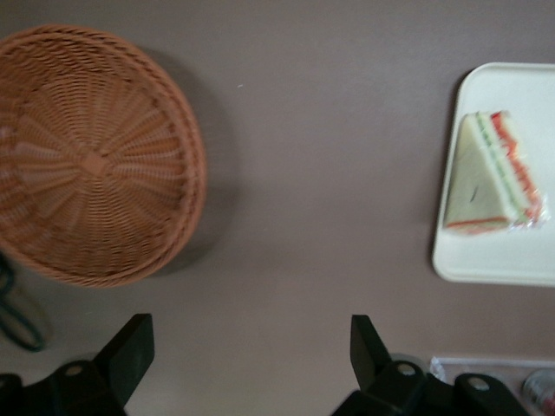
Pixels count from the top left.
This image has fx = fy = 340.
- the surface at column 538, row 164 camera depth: 40.9 centimetres
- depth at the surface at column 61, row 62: 37.3 centimetres
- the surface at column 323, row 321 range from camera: 47.3 centimetres
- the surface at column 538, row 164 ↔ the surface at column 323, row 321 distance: 33.9 centimetres
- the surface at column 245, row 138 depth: 41.4 centimetres
